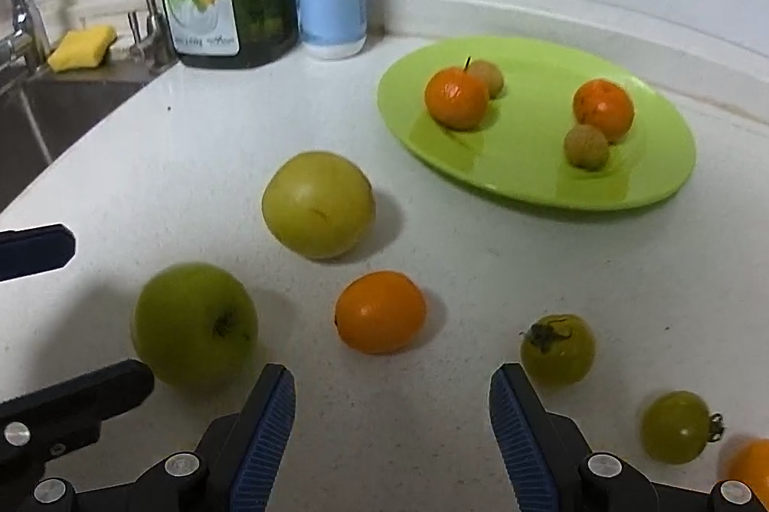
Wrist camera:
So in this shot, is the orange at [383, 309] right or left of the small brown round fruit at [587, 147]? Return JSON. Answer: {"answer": "left"}
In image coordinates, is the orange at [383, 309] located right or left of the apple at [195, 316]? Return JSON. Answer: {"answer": "right"}
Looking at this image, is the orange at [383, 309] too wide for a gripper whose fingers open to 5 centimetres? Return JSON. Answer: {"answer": false}
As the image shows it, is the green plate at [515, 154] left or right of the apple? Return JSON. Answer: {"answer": "right"}
